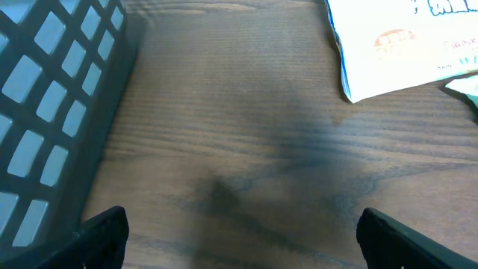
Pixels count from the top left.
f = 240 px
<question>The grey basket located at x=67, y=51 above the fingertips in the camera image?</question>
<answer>Yes.</answer>
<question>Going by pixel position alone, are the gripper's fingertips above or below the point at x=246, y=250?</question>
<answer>In the shot, the gripper's fingertips are above the point at x=246, y=250.</answer>
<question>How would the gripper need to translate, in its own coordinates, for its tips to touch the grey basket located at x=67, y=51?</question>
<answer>Approximately 11.5 centimetres to the left, 5.2 centimetres up and 9.7 centimetres forward.</answer>
